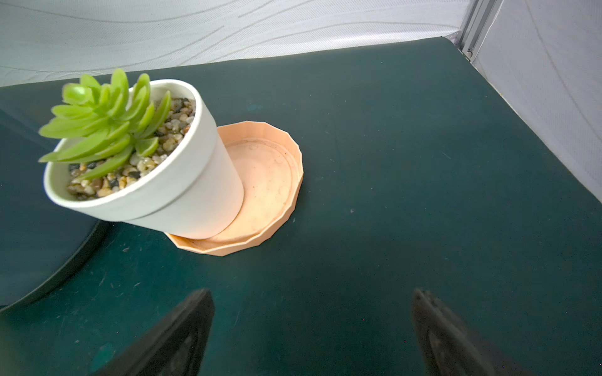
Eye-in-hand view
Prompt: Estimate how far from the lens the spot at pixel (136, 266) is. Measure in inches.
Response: 6.9 inches

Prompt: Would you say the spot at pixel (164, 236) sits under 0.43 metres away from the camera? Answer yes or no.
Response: yes

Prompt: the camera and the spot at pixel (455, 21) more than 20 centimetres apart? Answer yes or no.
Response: yes

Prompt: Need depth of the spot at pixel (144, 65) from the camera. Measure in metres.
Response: 0.422 metres

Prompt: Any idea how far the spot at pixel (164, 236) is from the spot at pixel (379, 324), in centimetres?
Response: 18.8 centimetres

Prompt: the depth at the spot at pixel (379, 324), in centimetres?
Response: 14.0 centimetres

